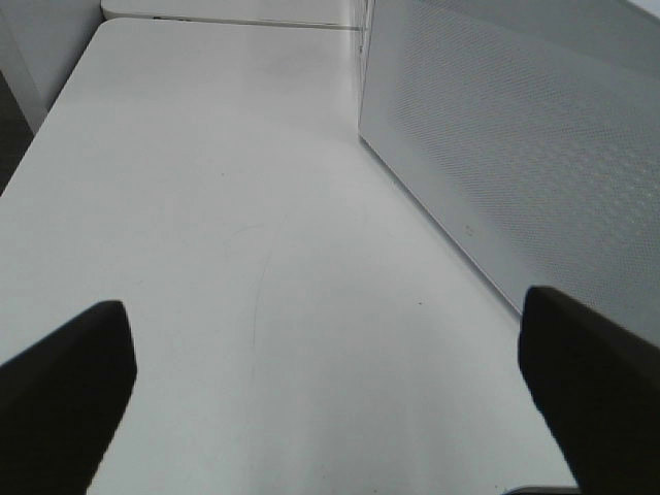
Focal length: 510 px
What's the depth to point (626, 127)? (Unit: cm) 27.3 cm.
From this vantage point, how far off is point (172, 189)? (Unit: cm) 49.3 cm.
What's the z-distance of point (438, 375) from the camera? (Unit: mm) 382 mm.
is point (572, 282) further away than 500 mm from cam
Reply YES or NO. NO.
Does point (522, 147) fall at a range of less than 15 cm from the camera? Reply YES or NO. NO.
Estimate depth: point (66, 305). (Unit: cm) 40.5 cm.
